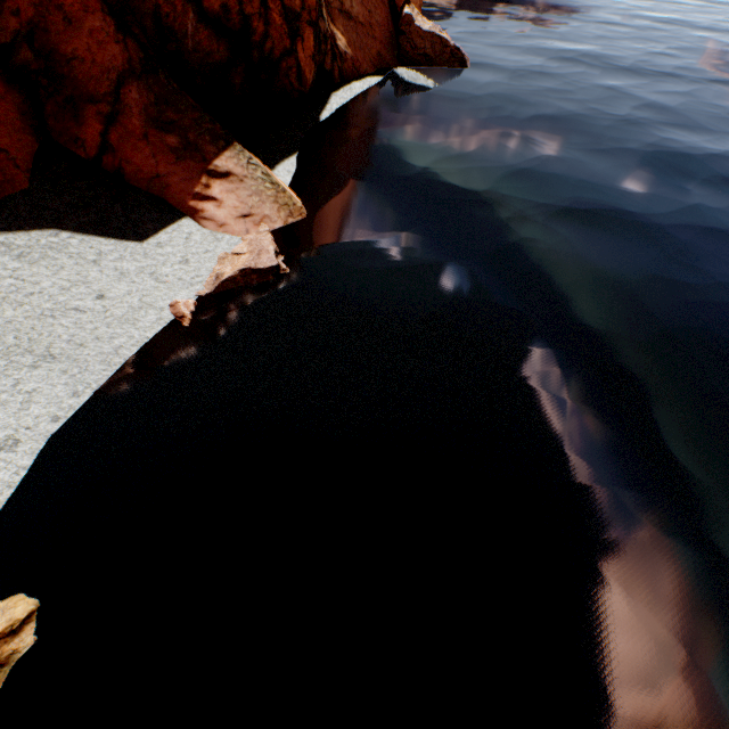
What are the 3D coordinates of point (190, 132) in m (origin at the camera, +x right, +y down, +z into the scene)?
(-5.77, -7.70, 12.10)

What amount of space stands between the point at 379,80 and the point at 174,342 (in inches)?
899

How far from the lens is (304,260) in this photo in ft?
37.7

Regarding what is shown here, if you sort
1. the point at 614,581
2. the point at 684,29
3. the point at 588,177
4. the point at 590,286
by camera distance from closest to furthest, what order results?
the point at 614,581 < the point at 590,286 < the point at 588,177 < the point at 684,29

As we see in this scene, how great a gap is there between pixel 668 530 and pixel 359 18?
97.6ft

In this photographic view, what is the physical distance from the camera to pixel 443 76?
79.7 ft

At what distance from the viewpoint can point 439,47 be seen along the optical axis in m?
25.0

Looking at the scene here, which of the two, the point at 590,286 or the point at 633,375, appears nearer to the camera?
the point at 633,375

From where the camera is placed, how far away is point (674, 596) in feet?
21.1

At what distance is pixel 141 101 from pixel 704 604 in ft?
61.0

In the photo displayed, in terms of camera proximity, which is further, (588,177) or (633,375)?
(588,177)

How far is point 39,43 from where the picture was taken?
10.3 metres

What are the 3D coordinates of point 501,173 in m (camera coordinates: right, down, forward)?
(6.04, -8.40, 16.05)

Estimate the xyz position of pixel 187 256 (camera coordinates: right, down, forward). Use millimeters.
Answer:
(-5224, -3175, 10750)

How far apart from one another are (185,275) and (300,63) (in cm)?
1416

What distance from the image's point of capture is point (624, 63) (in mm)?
29672

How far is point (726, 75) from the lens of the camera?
96.3 ft

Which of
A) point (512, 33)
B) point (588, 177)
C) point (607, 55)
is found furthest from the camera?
point (512, 33)

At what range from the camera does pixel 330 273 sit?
1116cm

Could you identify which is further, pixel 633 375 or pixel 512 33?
pixel 512 33

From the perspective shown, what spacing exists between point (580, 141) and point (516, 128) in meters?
3.32

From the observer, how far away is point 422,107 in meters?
20.5

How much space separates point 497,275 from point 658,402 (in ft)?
18.2
